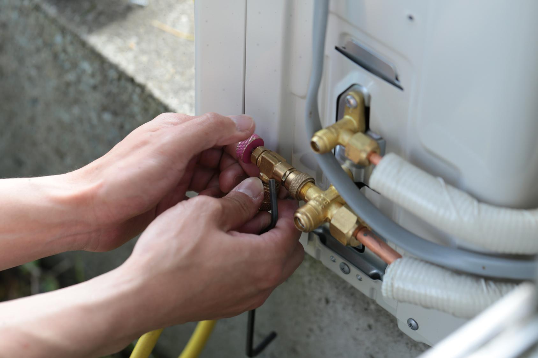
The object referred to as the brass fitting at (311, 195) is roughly 97 millimeters long.
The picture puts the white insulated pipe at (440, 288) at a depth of 509 millimeters.
